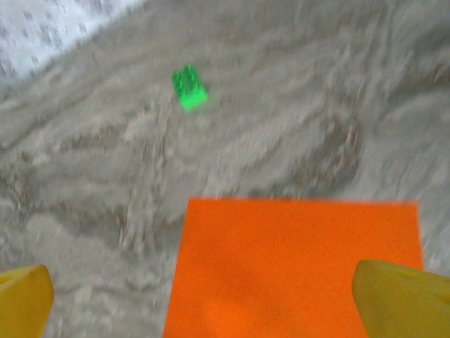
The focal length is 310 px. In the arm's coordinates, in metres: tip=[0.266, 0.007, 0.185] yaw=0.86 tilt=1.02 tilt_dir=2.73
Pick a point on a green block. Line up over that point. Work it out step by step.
Green block: pixel (192, 94)
Where the gripper would land: (302, 309)
Gap right in the picture ~ -0.082 m
Gap up in the picture ~ 0.227 m
Picture right, in the arm's axes = (cos(yaw), sin(yaw)) = (cos(0.86), sin(0.86)) = (0.652, 0.758)
Picture up, in the arm's axes = (-sin(yaw), cos(yaw)) = (-0.758, 0.652)
Move = gap right * picture right + gap up * picture up = -0.082 * (0.652, 0.758) + 0.227 * (-0.758, 0.652) = (-0.226, 0.086) m
Goal = tip + move = (0.266, 0.007) + (-0.226, 0.086) = (0.040, 0.093) m
Length of the move = sqrt((-0.226)**2 + 0.086**2) = 0.242 m
Lined up before the move (within 0.02 m)? 0.242 >= 0.02, so no
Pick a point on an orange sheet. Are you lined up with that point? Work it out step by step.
Orange sheet: pixel (265, 267)
Where the gripper would land: (302, 309)
Gap right in the picture ~ -0.024 m
Gap up in the picture ~ 0.033 m
Picture right, in the arm's axes = (cos(yaw), sin(yaw)) = (cos(0.86), sin(0.86)) = (0.652, 0.758)
Picture up, in the arm's axes = (-sin(yaw), cos(yaw)) = (-0.758, 0.652)
Move = gap right * picture right + gap up * picture up = -0.024 * (0.652, 0.758) + 0.033 * (-0.758, 0.652) = (-0.041, 0.003) m
Goal = tip + move = (0.266, 0.007) + (-0.041, 0.003) = (0.225, 0.010) m
Length of the move = sqrt((-0.041)**2 + 0.003**2) = 0.041 m
Lined up (within 0.02 m)? 0.041 >= 0.02, so no
